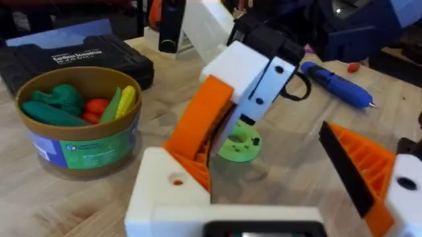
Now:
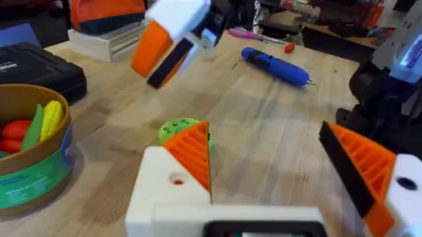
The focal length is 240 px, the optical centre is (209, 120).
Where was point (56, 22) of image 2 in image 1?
[128, 19]
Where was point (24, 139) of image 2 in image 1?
[102, 115]
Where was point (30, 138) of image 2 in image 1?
[107, 114]
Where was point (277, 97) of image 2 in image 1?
[333, 115]
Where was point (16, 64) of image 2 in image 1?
[101, 52]
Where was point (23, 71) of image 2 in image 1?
[106, 58]
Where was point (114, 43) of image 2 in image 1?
[181, 43]
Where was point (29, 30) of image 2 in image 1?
[108, 25]
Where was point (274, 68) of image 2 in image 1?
[334, 86]
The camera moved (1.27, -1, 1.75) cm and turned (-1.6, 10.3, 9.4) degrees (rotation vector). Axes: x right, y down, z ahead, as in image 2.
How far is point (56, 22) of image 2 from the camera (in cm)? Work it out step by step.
Same point in image 1: (128, 19)
Lens distortion: small
With the camera's turn undone = (128, 19) rotated by (1.6, -10.3, -9.4) degrees = (57, 21)
Disparity in x = 57 − 56 = 1 px, too small to triangulate
Estimated depth ≈ 282.0 cm
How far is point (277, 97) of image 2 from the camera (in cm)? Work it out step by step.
Same point in image 1: (333, 115)
Lens distortion: small
With the camera's turn undone = (333, 115) rotated by (1.6, -10.3, -9.4) degrees = (280, 93)
Disparity in y = 93 − 97 = -4 px, too small to triangulate
Estimated depth ≈ 56.7 cm
